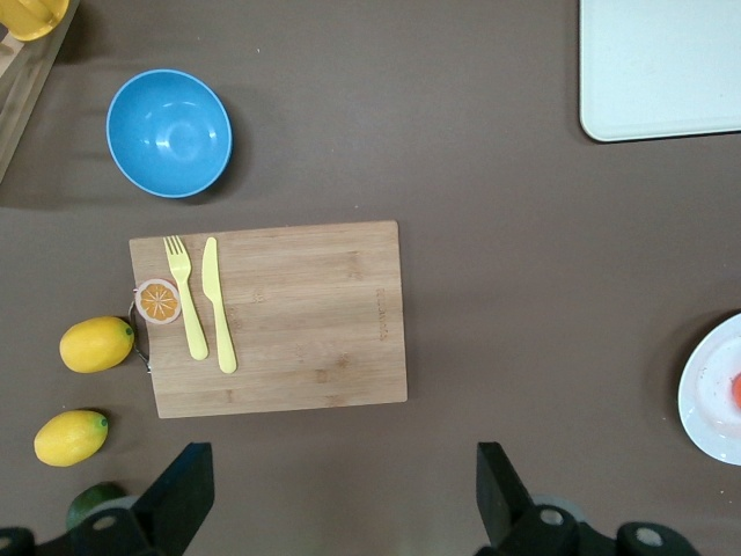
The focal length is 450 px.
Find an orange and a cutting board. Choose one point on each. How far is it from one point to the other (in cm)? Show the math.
Orange: pixel (158, 298), depth ≈ 55.4 cm
Cutting board: pixel (313, 292), depth ≈ 56.1 cm
Difference in the image plane ≈ 19.2 cm
Depth difference = 56.1 − 55.4 = 0.7 cm
Distance = √(difference in the image plane² + depth difference²) = √(19.2² + 0.7²) = 19.2 cm
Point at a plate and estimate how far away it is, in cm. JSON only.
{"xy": [709, 408], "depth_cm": 61.3}
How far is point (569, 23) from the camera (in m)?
0.528
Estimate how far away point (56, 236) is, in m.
0.553
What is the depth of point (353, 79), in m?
0.532
